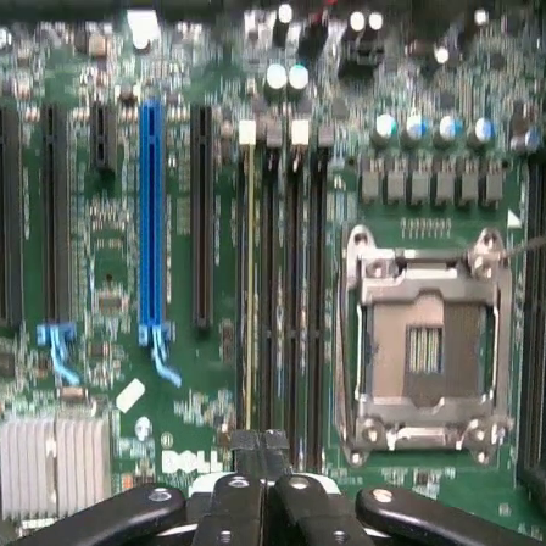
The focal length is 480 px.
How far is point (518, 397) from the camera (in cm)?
21.2
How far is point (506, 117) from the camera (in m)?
0.20
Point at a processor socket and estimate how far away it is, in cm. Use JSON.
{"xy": [432, 307], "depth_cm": 20.6}
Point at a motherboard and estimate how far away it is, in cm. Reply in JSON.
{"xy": [250, 216], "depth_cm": 18.6}
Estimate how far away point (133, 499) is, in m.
0.10
